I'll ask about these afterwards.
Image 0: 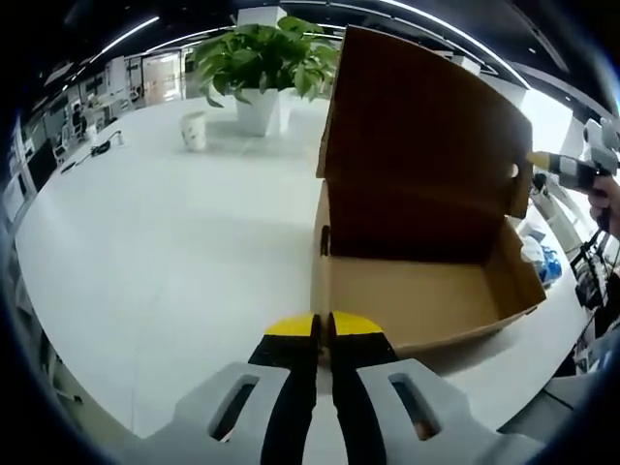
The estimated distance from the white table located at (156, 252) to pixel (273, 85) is 38.5 cm.
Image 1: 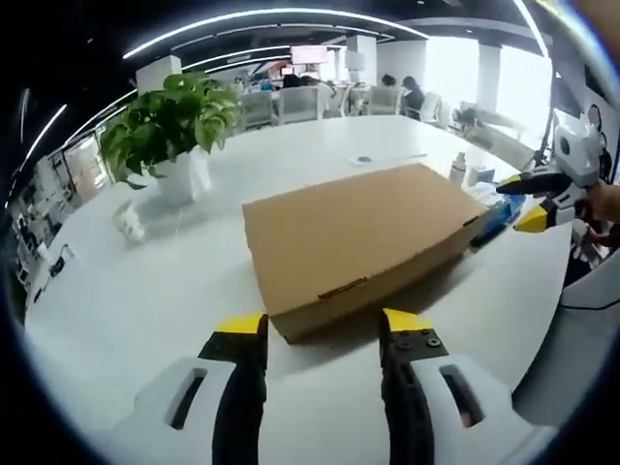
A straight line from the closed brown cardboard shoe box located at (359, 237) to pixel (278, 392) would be 18.2 cm long.
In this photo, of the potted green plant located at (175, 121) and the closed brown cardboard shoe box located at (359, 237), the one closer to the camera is the closed brown cardboard shoe box.
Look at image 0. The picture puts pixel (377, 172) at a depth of 19.3 cm.
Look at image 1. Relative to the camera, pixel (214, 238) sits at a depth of 33.4 cm.
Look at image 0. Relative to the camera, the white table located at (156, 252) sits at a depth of 20.9 cm.
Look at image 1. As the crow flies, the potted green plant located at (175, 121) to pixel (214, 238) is 25.1 cm.
